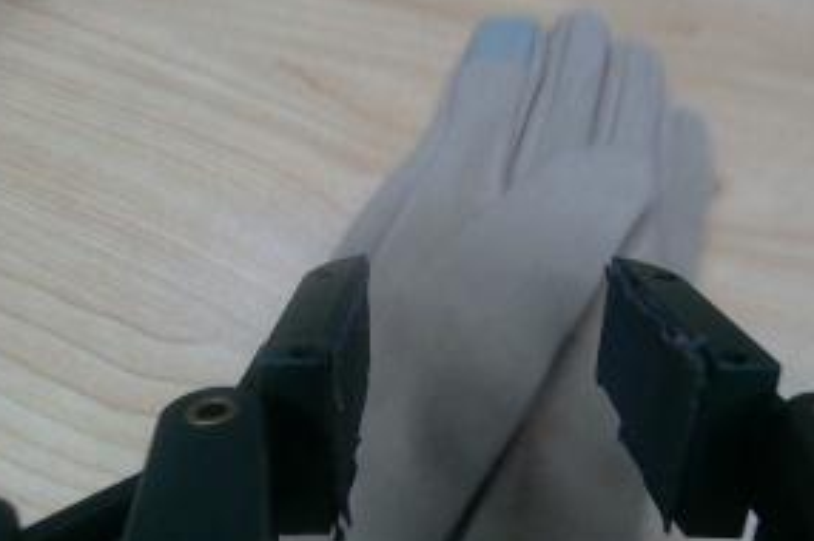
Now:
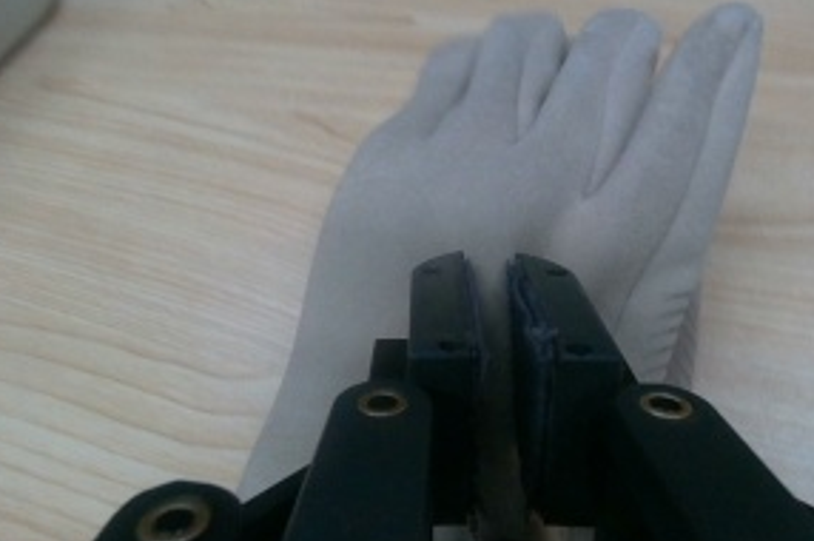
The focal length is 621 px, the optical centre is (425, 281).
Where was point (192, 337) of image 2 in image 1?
[132, 290]
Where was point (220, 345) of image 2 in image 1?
[162, 303]
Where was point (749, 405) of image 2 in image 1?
hidden
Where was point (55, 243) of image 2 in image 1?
out of view
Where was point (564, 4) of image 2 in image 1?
out of view
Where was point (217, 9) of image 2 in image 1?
out of view
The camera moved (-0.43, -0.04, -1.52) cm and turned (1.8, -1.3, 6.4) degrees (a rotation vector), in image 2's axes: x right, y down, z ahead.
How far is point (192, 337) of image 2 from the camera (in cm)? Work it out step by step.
Same point in image 1: (132, 290)
Lens distortion: small
With the camera's turn undone = (132, 290) rotated by (-1.8, 1.3, -6.4) degrees = (152, 341)
Shift in x = 152 - 192 = -40 px
Pixels from centre = 152 - 425 = -273 px
Depth = (focal length * move right - pixels from centre * move ahead) / shift = (621 * (-0.43) - (-273) * (-1.52)) / (-40) = (-267.03 - 414.96) / (-40) = -681.99 / (-40) = 17.0 cm
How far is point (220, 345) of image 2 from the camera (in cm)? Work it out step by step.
Same point in image 1: (162, 303)
Lens distortion: small
With the camera's turn undone = (162, 303) rotated by (-1.8, 1.3, -6.4) degrees = (183, 350)
Shift in x = 183 - 220 = -37 px
Pixels from centre = 183 - 425 = -242 px
Depth = (focal length * move right - pixels from centre * move ahead) / shift = (621 * (-0.43) - (-242) * (-1.52)) / (-37) = (-267.03 - 367.84) / (-37) = -634.87 / (-37) = 17.2 cm
